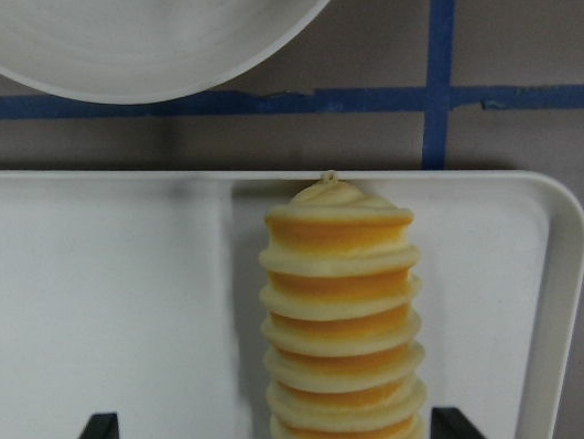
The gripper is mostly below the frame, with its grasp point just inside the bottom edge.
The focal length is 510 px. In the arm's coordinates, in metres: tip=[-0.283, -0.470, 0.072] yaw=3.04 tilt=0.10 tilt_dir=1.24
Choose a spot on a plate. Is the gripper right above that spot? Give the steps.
Plate: pixel (112, 38)
Spot straight below the gripper: (264, 343)
Offset right in the picture ≈ -0.059 m
Offset up in the picture ≈ 0.127 m
Picture right, in the arm's axes = (cos(yaw), sin(yaw)) = (cos(3.04), sin(3.04)) = (-0.995, 0.101)
Picture up, in the arm's axes = (-sin(yaw), cos(yaw)) = (-0.101, -0.995)
Move = offset right × picture right + offset up × picture up = -0.059 × (-0.995, 0.101) + 0.127 × (-0.101, -0.995) = (0.046, -0.132) m
Goal = tip + move = (-0.283, -0.470) + (0.046, -0.132) = (-0.237, -0.602) m
Length of the move = √(0.046² + (-0.132)²) = 0.140 m
Lined up (within 0.02 m)? 0.140 ≥ 0.02, so no
